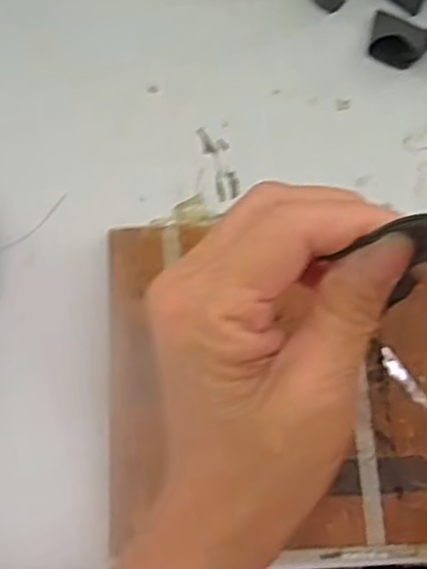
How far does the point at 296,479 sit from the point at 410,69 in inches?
13.94

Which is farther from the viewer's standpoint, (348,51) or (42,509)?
(348,51)

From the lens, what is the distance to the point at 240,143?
0.460 metres

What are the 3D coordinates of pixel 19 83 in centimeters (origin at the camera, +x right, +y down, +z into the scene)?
(-12.9, -13.3, 46.3)

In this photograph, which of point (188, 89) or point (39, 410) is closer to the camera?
point (39, 410)

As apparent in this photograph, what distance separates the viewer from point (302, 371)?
0.197m

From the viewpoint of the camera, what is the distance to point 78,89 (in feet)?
1.517

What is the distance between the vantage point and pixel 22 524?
0.399m

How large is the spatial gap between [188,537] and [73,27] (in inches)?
14.94

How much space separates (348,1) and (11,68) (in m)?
0.238

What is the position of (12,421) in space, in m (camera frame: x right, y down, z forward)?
(-0.114, 0.076, 0.413)

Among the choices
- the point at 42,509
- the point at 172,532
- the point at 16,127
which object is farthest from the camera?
the point at 16,127

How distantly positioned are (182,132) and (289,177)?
0.075m

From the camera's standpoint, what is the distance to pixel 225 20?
483 millimetres

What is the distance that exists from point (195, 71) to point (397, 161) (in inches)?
5.73

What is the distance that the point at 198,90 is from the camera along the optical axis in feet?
1.537

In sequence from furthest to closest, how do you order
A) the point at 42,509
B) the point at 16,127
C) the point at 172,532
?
the point at 16,127 → the point at 42,509 → the point at 172,532

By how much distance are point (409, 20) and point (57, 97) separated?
24.8 centimetres

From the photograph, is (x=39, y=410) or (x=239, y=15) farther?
(x=239, y=15)

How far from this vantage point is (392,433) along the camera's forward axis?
405 millimetres

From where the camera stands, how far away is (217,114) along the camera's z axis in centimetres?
46.6

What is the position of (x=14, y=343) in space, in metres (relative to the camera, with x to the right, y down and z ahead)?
(-0.116, 0.034, 0.422)

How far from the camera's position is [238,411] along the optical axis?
195 millimetres
